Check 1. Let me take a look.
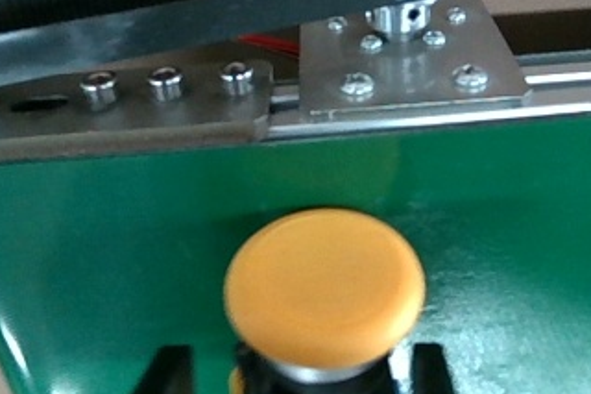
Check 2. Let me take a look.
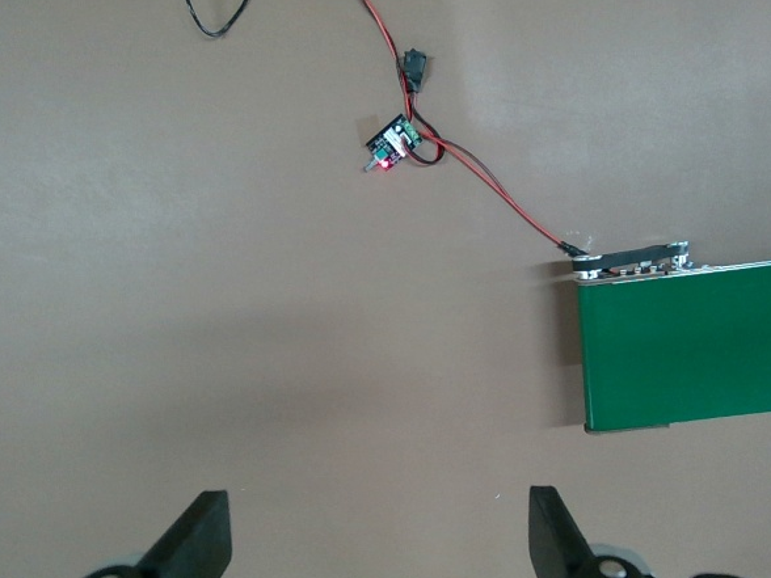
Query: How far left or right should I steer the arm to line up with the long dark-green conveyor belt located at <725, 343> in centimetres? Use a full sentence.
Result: The lateral move that lines the hand up with the long dark-green conveyor belt located at <725, 343> is 31.1 cm to the right.
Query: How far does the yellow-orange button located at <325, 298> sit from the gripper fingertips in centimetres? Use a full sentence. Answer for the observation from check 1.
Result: Distance from the claw tips to the yellow-orange button located at <325, 298> is estimated at 3.3 cm.
